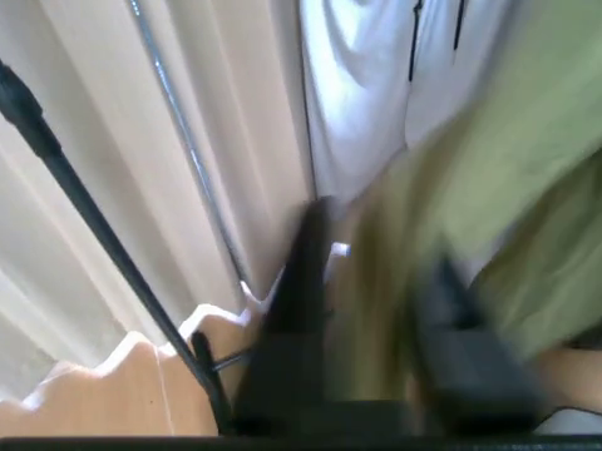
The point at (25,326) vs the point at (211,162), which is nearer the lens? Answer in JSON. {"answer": "point at (211,162)"}
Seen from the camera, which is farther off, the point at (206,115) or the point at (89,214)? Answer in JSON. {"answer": "point at (206,115)"}
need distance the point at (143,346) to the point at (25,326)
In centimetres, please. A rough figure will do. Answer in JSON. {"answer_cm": 29}
